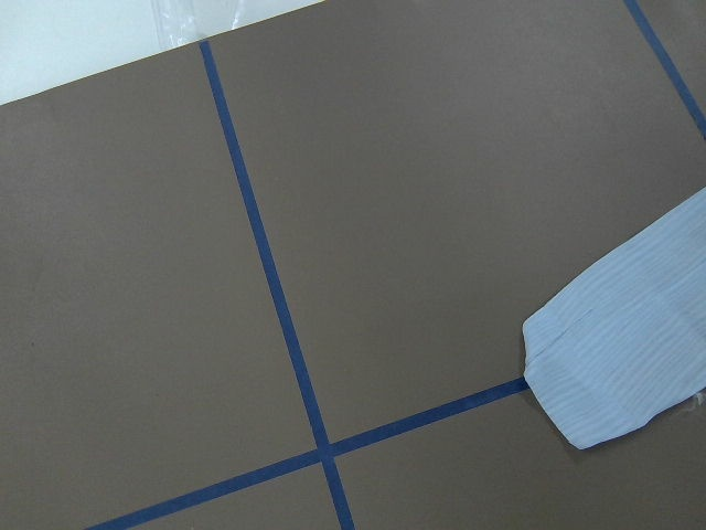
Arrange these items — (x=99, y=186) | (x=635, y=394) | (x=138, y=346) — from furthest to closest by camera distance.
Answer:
(x=99, y=186) > (x=138, y=346) > (x=635, y=394)

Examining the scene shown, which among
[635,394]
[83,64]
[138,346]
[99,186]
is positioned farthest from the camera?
[83,64]

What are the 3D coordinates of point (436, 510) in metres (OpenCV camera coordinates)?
(0.062, 0.182, 0.386)

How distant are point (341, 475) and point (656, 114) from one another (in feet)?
1.36

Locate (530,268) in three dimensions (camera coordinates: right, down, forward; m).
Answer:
(0.147, 0.001, 0.429)

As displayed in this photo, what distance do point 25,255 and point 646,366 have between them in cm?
53.0

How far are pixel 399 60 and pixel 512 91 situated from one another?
10.8cm

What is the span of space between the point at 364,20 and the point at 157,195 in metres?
0.26

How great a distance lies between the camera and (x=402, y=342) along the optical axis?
1.372 ft

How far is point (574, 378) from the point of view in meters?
0.40

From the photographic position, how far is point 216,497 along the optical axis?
0.40 metres

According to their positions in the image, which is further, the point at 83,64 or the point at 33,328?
the point at 83,64

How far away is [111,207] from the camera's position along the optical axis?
461mm

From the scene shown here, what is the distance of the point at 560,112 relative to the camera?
1.519ft

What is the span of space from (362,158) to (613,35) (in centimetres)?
26.6

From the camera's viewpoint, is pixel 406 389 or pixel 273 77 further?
pixel 273 77

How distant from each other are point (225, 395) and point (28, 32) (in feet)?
1.78

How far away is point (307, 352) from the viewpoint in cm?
42.0

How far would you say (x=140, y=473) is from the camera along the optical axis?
0.40m

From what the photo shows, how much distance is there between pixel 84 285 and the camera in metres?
0.44

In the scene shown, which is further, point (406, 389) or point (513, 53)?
point (513, 53)

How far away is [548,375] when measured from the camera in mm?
403

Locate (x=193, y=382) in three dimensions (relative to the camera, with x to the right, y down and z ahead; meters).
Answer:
(-0.130, 0.093, 0.418)
